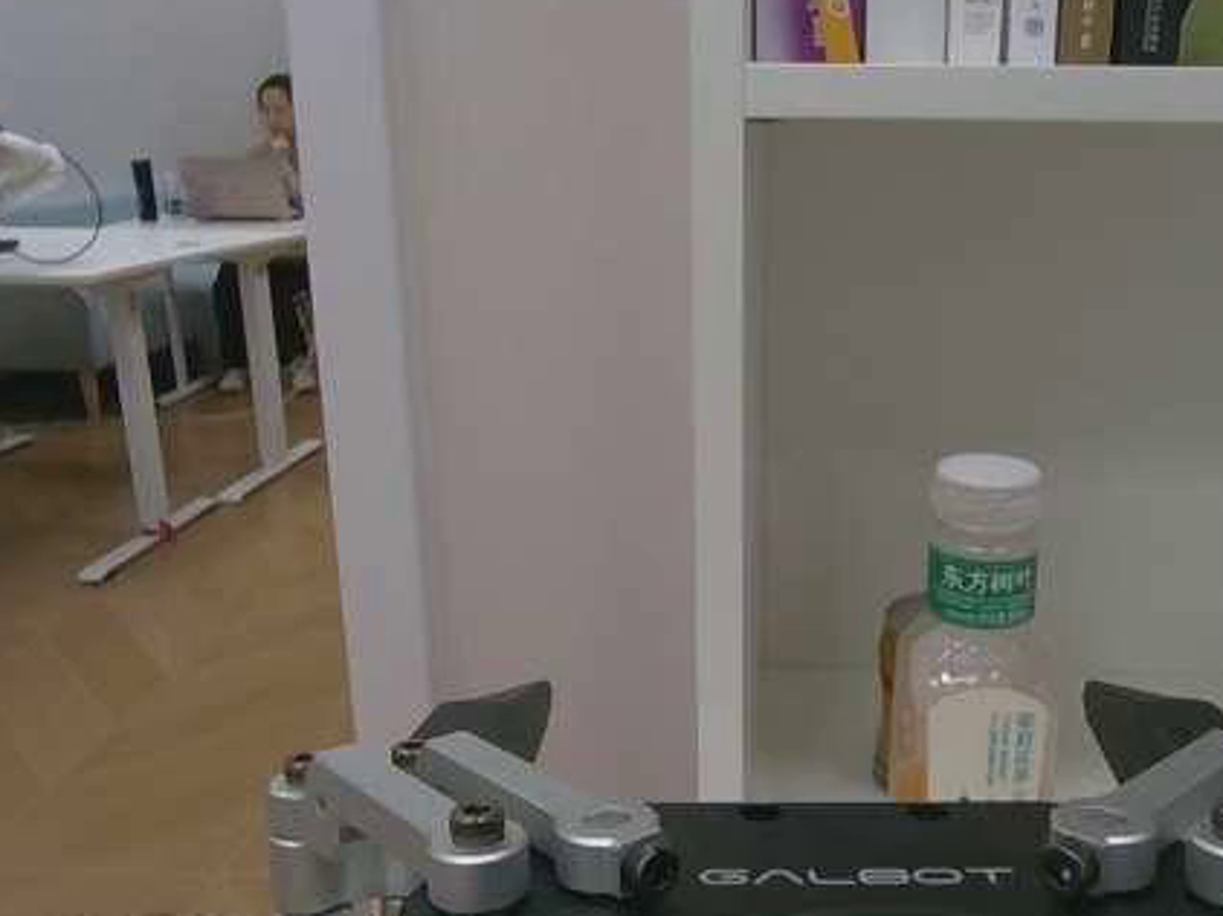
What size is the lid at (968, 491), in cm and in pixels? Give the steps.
Real span ≈ 3.9 cm
Edge pixels: (931, 491), (1038, 491)
Span in the image = 1038 − 931 = 107 px
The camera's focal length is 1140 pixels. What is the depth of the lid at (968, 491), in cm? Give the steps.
Depth = focal length × real span / span in the image = 1140 × 3.9 / 107 = 41.6 cm
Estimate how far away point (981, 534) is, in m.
0.41
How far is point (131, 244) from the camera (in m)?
3.17
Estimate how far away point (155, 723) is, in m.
2.08
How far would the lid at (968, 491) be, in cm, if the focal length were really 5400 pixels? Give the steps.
Depth = focal length × real span / span in the image = 5400 × 3.9 / 107 = 196.8 cm
